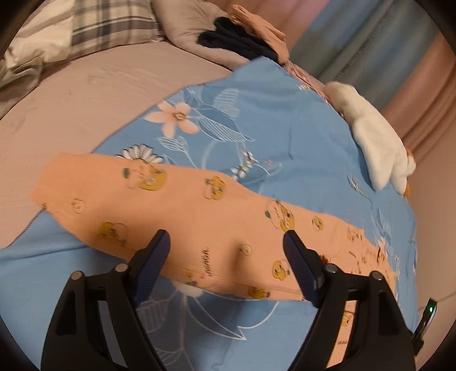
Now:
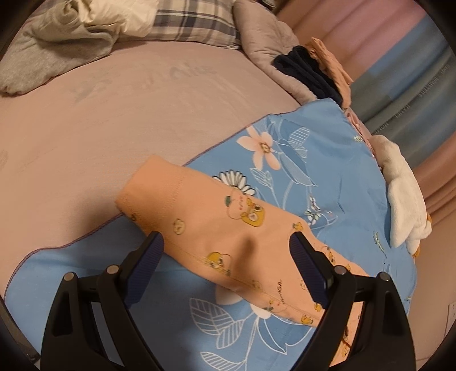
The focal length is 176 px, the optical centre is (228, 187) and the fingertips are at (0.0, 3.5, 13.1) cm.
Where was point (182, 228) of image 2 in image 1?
[82, 207]
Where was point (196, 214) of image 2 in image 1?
[96, 192]
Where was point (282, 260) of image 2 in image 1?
[201, 224]
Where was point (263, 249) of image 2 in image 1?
[166, 214]
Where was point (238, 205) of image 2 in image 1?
[138, 175]
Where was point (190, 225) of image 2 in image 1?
[89, 203]
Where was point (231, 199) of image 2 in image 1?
[130, 170]
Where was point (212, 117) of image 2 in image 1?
[121, 105]
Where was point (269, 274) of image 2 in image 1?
[186, 242]
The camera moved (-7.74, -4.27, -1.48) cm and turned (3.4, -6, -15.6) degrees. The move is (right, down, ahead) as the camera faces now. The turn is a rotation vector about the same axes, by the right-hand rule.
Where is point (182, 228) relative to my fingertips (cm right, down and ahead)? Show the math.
Same point in image 1: (82, 207)
Lens distortion: too large to triangulate
Depth ≈ 13.6 cm
Right of the camera ≈ -3.7 cm
Down from the camera ≈ 3.3 cm
From the fingertips = (right, down, depth) − fingertips = (-3.7, 3.3, 13.6) − (0.0, 3.5, 13.1) = (-3.7, -0.2, 0.5) cm
Between the fingers? maybe
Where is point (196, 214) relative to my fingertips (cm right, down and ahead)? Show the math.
Same point in image 1: (96, 192)
Lens distortion: too large to triangulate
Depth ≈ 14.8 cm
Right of the camera ≈ -2.8 cm
Down from the camera ≈ 2.4 cm
From the fingertips = (right, down, depth) − fingertips = (-2.8, 2.4, 14.8) − (0.0, 3.5, 13.1) = (-2.8, -1.1, 1.7) cm
Between the fingers? no
